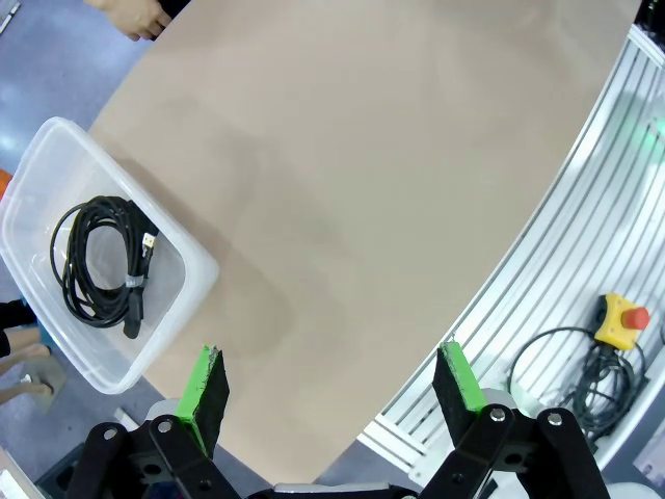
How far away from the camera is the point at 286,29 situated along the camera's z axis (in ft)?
1.510

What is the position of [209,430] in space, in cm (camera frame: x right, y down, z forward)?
(-4.2, 6.1, 11.7)

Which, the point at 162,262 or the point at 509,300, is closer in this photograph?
the point at 162,262

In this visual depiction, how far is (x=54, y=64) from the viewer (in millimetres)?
1521

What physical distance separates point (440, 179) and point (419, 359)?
0.715 ft

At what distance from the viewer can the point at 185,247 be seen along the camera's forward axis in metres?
0.352

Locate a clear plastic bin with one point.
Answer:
(197, 271)

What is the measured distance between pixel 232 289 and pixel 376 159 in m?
0.239

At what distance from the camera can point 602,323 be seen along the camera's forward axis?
51.5 centimetres

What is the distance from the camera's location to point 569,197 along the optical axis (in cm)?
55.7

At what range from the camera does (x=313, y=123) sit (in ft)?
1.487

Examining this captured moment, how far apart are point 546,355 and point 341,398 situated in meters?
0.372

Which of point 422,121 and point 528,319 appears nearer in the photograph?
point 422,121

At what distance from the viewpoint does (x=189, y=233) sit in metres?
0.464

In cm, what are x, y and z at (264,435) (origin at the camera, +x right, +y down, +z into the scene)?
(-8.8, 23.4, 45.0)

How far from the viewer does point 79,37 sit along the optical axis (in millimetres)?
1503

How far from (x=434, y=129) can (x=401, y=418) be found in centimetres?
45.1

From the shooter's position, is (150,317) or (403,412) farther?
(403,412)
